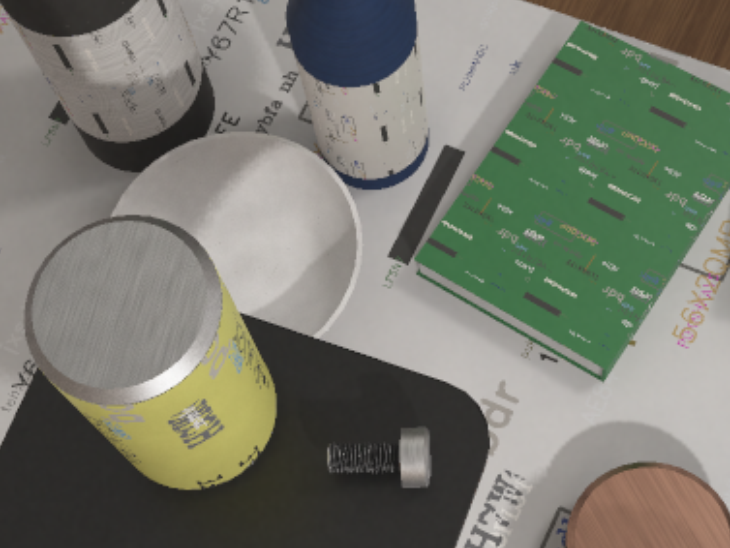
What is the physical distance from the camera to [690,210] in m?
0.777

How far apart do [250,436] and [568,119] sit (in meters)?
0.366

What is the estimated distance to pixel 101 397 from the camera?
428 mm

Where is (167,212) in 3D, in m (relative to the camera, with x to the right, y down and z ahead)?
(-0.118, -0.037, 0.816)

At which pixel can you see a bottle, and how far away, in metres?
[359, 57], 0.693 metres

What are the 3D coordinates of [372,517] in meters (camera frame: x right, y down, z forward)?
(0.003, 0.094, 0.527)

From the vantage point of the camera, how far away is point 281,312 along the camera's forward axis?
0.797 meters

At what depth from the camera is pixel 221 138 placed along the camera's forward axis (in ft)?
2.637

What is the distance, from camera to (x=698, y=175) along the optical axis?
0.785m

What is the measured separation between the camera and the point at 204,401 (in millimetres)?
455

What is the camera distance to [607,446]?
75.3 centimetres

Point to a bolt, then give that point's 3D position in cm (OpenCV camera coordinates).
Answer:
(388,457), at (0.9, 7.0, 52.0)

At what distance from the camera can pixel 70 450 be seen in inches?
21.59
